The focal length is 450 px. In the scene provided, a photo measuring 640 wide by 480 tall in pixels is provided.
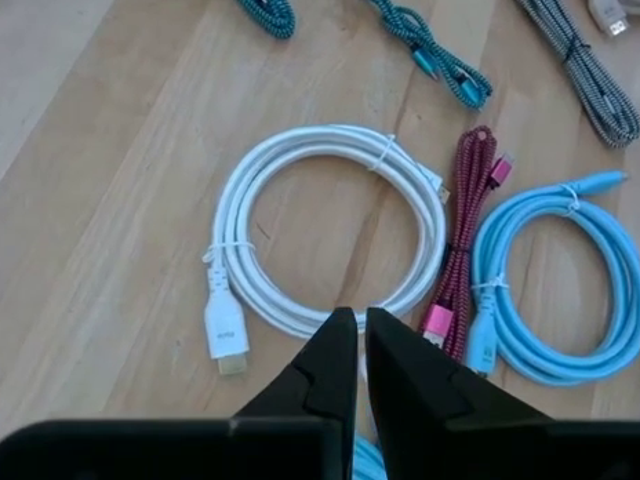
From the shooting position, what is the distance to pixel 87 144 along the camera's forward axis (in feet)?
0.786

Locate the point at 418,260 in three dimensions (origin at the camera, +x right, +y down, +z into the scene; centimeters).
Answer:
(5.9, 1.2, 26.7)

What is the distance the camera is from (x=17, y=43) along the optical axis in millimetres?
241

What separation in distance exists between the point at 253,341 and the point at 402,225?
0.116 meters

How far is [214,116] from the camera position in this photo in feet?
0.865

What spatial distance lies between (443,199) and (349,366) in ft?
0.763

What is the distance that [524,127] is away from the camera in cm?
33.1

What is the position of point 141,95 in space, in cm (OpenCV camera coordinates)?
(-10.2, -8.2, 25.4)

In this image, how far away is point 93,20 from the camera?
0.257m

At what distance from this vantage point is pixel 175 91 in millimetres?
260

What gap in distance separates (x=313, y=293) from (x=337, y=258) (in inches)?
1.00

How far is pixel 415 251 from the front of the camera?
0.920 ft

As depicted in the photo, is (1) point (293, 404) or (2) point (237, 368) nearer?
(1) point (293, 404)

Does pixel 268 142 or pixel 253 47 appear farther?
pixel 253 47

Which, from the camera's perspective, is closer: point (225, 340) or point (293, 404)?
point (293, 404)

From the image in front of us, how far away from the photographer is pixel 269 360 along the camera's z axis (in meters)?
0.240

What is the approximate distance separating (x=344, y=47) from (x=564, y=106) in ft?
0.598
